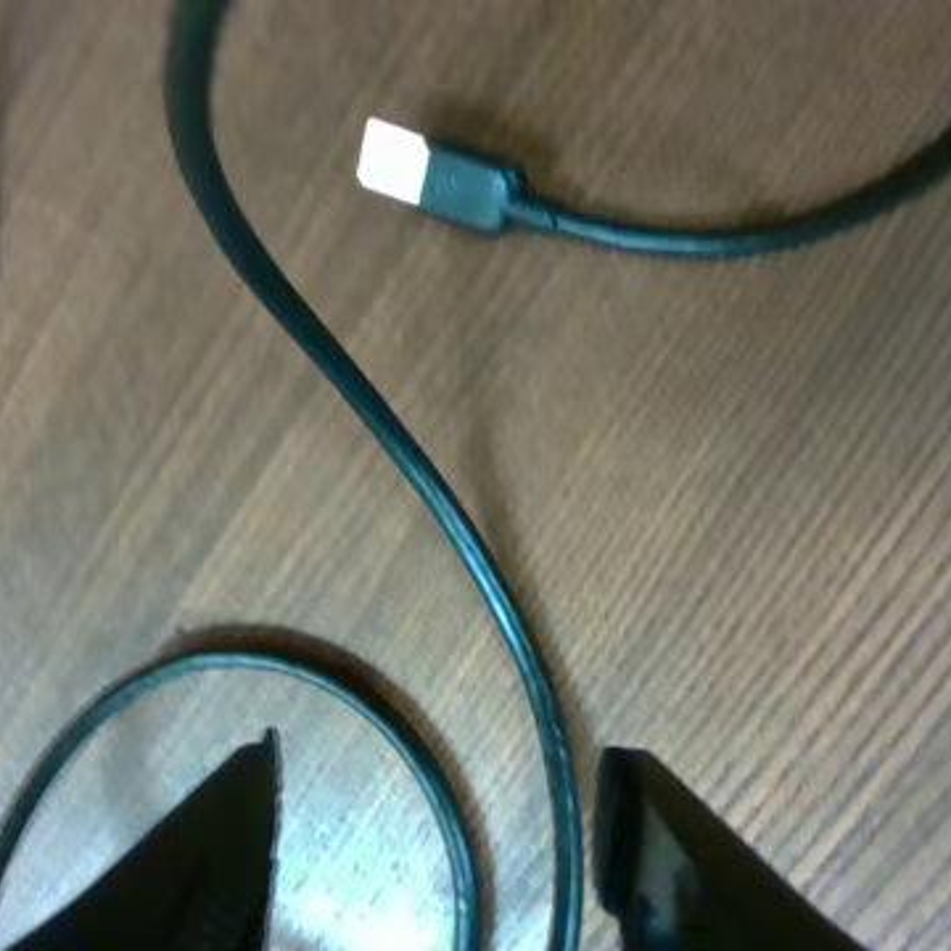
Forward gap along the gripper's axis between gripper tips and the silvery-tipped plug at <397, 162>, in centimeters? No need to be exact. 11 centimeters
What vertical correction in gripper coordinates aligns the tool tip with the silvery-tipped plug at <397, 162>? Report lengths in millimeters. Up by 56 millimeters
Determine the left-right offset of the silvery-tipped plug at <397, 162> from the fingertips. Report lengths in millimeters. Left by 11 millimeters
